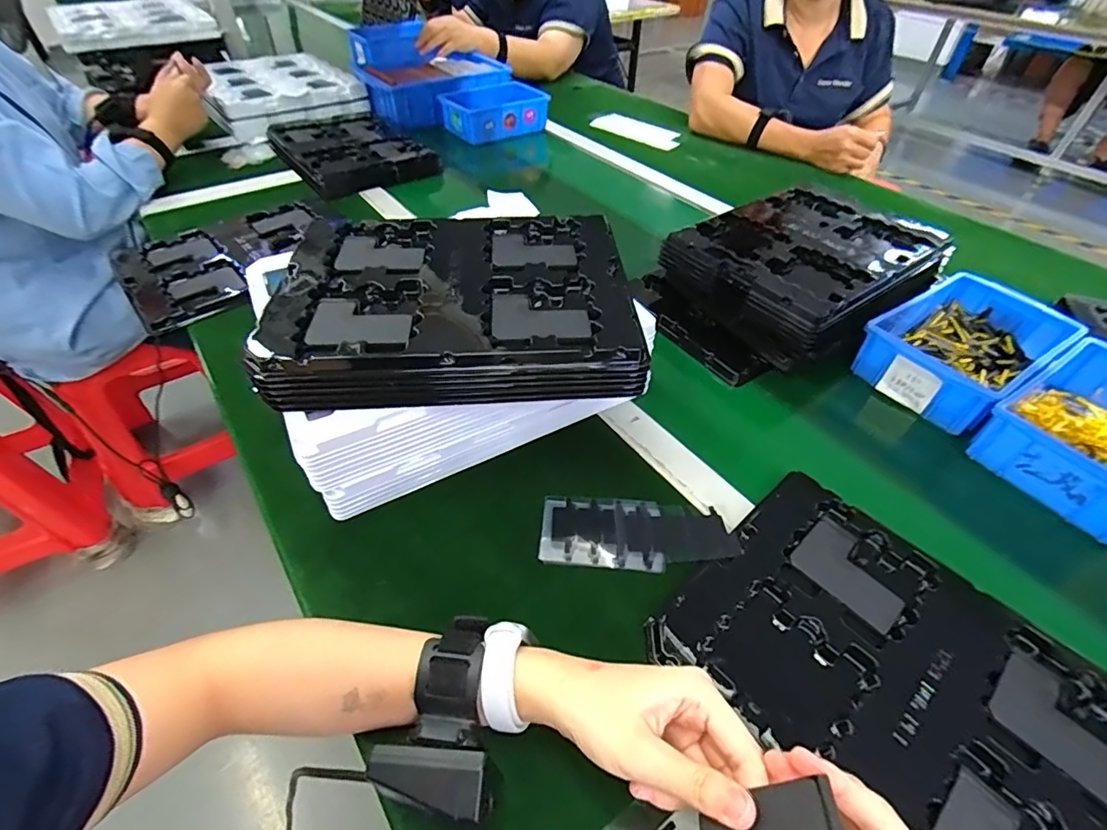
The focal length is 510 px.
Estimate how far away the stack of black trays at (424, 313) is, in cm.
45.8
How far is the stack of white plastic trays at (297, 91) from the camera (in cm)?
112.5
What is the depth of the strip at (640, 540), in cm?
42.5
